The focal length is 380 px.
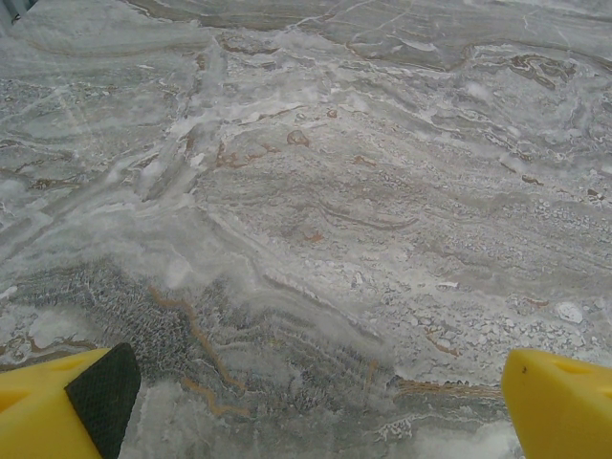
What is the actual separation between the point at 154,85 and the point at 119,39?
78 millimetres

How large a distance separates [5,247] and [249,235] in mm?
117

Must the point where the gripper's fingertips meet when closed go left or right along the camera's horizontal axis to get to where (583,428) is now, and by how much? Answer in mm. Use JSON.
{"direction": "right", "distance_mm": 47}

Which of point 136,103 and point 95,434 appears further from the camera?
point 136,103

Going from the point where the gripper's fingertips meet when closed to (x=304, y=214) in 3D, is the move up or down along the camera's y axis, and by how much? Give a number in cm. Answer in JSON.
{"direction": "up", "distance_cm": 4.3}

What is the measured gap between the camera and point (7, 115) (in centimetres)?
23.9

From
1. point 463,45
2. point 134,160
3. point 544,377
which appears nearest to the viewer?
point 544,377

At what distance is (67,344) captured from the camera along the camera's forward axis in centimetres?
15.1

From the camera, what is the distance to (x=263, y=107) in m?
0.250

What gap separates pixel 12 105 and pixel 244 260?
0.203 metres

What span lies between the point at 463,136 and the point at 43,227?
24.4cm

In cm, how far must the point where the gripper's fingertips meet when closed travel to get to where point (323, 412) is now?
5.6

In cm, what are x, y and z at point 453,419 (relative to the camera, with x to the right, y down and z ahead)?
(5.3, 7.0, 13.8)

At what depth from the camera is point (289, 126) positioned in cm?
23.9

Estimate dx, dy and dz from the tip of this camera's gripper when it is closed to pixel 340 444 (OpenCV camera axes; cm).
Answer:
(0.9, 4.1, 4.0)

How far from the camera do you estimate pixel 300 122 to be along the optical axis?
0.241 m

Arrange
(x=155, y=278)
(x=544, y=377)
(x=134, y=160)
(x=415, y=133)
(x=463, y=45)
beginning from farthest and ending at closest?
1. (x=463, y=45)
2. (x=415, y=133)
3. (x=134, y=160)
4. (x=155, y=278)
5. (x=544, y=377)

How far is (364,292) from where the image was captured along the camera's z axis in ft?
0.555

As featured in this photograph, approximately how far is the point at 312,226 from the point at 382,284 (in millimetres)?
46

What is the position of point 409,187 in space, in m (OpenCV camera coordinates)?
(0.055, -0.023, 0.209)

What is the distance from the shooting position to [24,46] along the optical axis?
0.951 ft

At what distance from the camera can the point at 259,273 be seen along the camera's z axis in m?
0.174

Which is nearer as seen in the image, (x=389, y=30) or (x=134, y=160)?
(x=134, y=160)

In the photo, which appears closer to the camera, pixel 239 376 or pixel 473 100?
pixel 239 376

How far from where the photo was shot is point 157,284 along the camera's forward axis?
6.64 inches

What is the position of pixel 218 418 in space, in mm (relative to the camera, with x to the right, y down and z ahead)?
(-34, 69, 136)

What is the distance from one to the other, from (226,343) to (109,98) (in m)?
0.197
